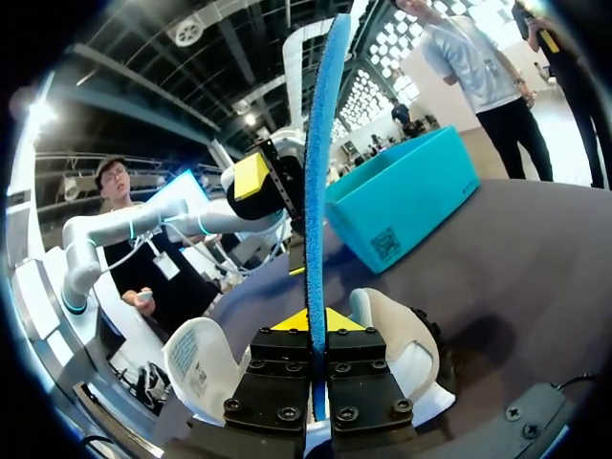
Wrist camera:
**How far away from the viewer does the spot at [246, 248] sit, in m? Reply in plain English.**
From where the picture was taken, the spot at [246, 248] is about 2.91 m away.

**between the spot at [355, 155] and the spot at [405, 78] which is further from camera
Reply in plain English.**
Given the spot at [355, 155] and the spot at [405, 78], the farther one from the lens is the spot at [355, 155].

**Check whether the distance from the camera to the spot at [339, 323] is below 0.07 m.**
no

